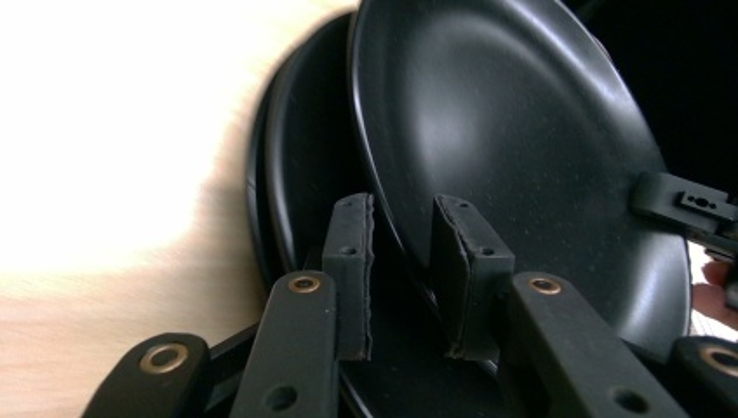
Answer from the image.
Q: between the spot at pixel (77, 312) and the spot at pixel (629, 330) which is further from camera
A: The spot at pixel (629, 330) is deeper.
Q: Does the spot at pixel (164, 338) appear closer to the camera than the spot at pixel (89, 182) in this picture? Return a boolean.
A: true
Q: What is the depth value of the spot at pixel (444, 215)?
A: It's 92 mm away.
